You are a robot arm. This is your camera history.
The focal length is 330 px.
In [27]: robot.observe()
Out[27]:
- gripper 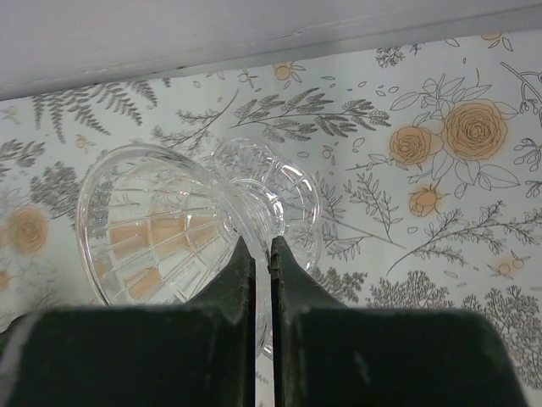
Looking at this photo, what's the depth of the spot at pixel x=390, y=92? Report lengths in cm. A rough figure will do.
23
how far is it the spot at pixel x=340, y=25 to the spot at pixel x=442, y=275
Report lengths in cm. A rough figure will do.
18
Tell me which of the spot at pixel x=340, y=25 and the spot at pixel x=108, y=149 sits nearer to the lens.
spot at pixel x=340, y=25
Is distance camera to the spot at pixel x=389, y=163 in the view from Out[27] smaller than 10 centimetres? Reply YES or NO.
NO
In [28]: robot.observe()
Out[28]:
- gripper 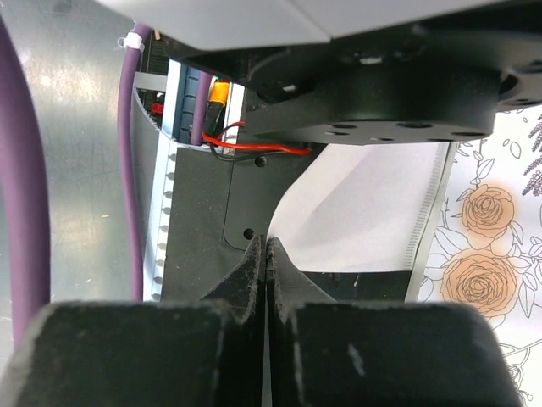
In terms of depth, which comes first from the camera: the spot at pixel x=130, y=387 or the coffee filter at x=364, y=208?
spot at pixel x=130, y=387
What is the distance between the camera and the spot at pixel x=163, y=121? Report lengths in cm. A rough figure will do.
19
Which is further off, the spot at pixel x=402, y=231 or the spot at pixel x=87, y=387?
spot at pixel x=402, y=231
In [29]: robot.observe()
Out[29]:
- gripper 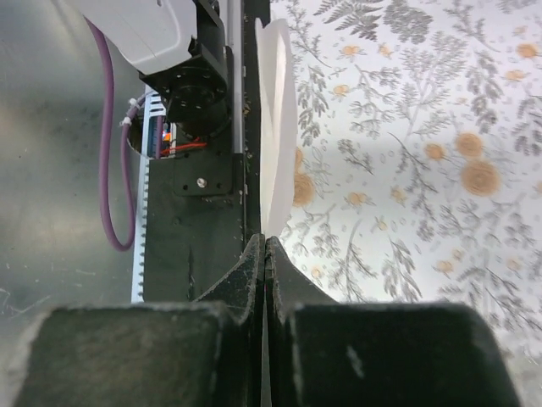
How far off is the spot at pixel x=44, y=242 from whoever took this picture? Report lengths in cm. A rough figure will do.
40
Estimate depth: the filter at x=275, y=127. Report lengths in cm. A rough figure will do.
15
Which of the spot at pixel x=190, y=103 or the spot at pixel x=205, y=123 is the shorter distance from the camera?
spot at pixel x=190, y=103
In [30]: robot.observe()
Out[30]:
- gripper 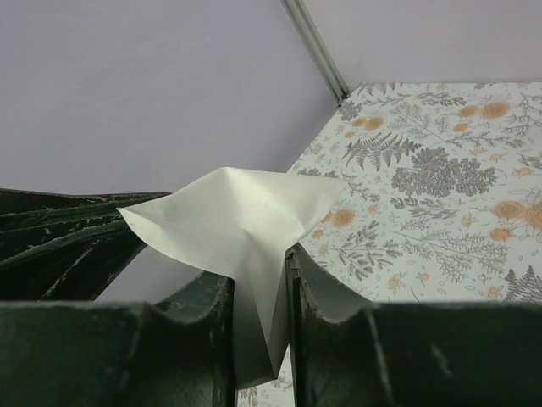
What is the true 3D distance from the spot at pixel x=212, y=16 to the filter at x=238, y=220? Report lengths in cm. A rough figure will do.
62
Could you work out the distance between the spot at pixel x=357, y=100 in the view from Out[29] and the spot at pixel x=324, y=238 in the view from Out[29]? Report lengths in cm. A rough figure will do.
17
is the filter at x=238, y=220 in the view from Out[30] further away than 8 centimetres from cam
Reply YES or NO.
YES
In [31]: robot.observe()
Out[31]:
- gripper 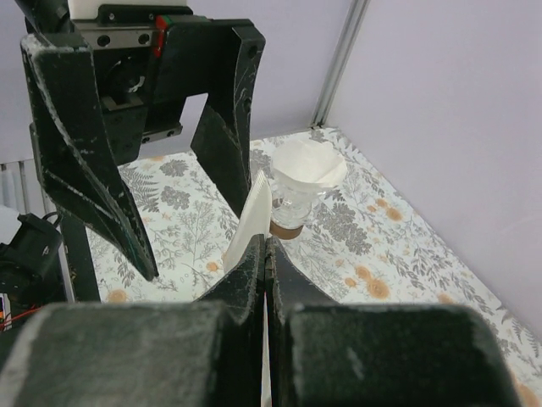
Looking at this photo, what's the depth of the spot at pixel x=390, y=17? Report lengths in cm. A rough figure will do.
74
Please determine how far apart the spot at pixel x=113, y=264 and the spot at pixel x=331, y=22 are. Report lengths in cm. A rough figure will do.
72
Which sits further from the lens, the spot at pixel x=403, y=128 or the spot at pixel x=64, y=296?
spot at pixel x=403, y=128
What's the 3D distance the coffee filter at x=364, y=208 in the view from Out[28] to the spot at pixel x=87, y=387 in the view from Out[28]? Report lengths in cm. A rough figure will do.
16
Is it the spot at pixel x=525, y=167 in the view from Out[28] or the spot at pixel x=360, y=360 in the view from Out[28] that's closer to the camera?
spot at pixel x=360, y=360 in the view from Out[28]
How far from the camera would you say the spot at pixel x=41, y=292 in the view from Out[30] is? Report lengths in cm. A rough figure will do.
14
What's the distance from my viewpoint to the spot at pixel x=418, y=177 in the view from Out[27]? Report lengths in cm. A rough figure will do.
23
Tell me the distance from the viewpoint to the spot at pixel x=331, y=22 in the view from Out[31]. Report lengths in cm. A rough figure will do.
80
